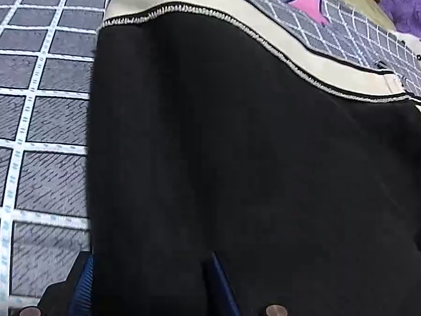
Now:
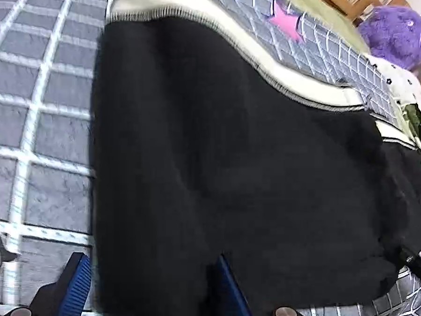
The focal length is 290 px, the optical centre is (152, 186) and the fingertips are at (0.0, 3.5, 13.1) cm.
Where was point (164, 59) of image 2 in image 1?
[168, 63]
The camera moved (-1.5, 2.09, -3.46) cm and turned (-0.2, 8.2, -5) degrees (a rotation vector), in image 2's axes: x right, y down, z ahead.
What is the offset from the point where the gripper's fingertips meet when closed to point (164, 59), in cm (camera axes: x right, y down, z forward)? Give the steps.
Same point in image 1: (168, 63)
Lens distortion: large, but it has little effect on this depth
Without the rotation = (168, 63) rotated by (0.2, -8.2, 5) degrees = (137, 62)
Disparity in x = 137 - 164 = -27 px
Pixels from centre = 137 - 152 = -15 px
Depth = (focal length * move right - pixels from centre * move ahead) / disparity = (290 * (-1.5) - (-15) * (-3.46)) / (-27) = (-435 - 51.9) / (-27) = -486.9 / (-27) = 18.0 cm
Right of the camera: about 0.7 cm
Down from the camera: about -8.4 cm
Offset = (right, down, depth) - fingertips = (0.7, -8.4, 18.0) - (0.0, 3.5, 13.1) = (0.7, -11.9, 4.9) cm
Would closing now pinch that exact spot? no
